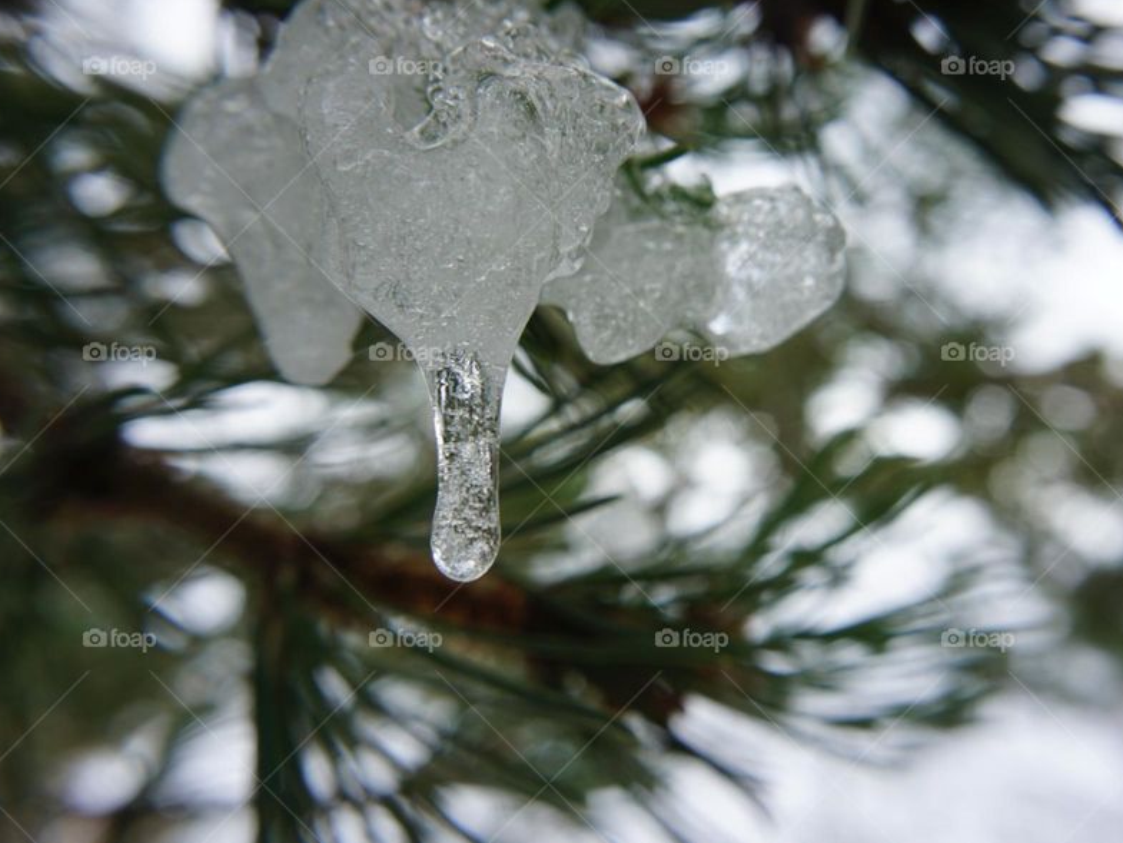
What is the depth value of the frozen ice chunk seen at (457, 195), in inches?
The frozen ice chunk seen at (457, 195) sits about 5.8 inches away.
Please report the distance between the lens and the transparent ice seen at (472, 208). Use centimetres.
Approximately 14.7 centimetres.
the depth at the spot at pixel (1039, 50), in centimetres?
Approximately 18.8 centimetres.
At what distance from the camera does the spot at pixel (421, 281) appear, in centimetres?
The camera is 14.8 centimetres from the spot at pixel (421, 281).
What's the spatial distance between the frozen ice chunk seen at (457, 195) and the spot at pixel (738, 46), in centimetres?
That's roughly 7.0 centimetres.
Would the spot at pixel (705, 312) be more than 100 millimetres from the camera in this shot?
yes
